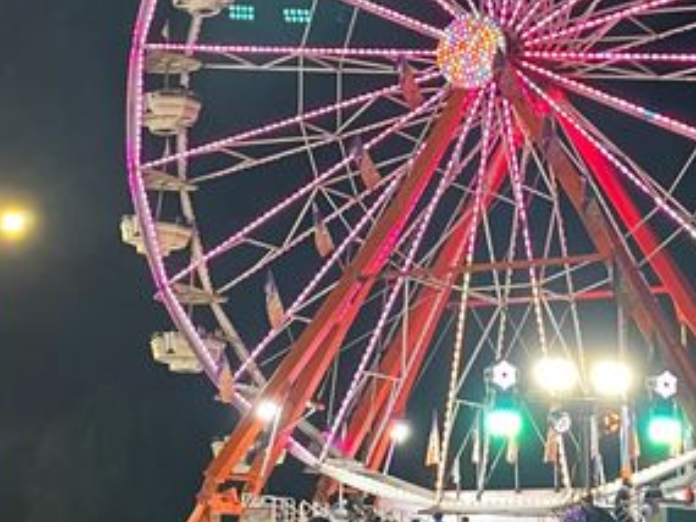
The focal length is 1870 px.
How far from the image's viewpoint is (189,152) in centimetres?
2602

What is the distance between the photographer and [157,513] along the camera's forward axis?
6604cm

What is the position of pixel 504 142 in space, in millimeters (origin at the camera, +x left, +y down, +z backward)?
(-2028, -1536, -24214)

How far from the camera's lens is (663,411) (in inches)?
943

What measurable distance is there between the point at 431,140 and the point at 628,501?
5.21 meters

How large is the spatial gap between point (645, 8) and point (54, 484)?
44900 millimetres

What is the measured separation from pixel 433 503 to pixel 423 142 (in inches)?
230

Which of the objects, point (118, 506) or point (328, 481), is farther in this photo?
point (118, 506)

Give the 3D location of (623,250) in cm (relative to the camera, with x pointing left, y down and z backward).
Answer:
(-341, -13, -2305)

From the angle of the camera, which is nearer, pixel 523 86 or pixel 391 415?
pixel 523 86

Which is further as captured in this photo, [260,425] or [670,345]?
[260,425]

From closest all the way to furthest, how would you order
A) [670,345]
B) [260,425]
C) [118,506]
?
[670,345] → [260,425] → [118,506]

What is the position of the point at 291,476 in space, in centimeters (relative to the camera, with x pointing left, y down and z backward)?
(185, 717, -6273)

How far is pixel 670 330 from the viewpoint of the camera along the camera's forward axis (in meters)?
23.2

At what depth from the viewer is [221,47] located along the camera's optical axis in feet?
84.9

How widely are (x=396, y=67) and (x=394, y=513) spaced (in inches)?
364

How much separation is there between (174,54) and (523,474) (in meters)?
40.9

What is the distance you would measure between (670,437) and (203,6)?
28.5 feet

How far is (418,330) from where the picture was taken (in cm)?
2732

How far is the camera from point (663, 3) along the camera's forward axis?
2267cm

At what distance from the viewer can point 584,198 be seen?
23.1m

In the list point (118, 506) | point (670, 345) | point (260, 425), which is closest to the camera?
point (670, 345)

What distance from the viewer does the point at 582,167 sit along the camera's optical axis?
23619 mm
